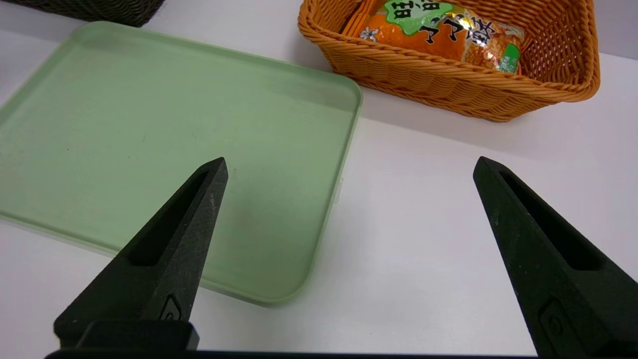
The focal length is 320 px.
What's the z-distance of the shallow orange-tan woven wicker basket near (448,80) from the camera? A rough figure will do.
Around 33 cm.
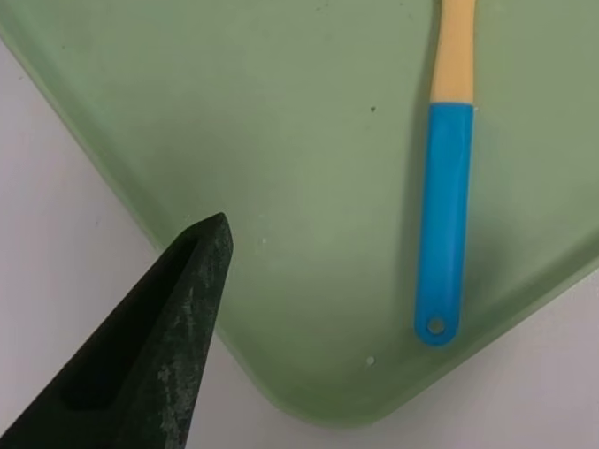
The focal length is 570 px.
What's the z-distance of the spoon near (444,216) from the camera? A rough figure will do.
Around 17 cm.
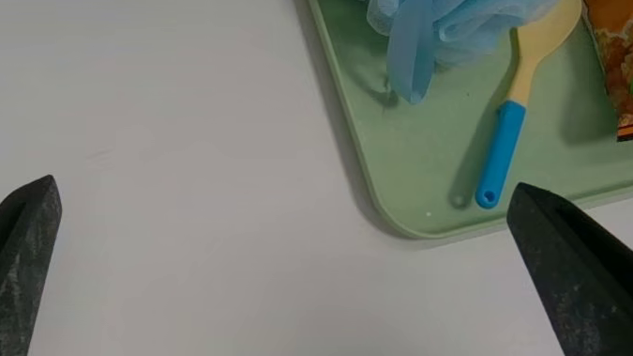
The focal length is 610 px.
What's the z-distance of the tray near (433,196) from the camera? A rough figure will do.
Around 37 cm.
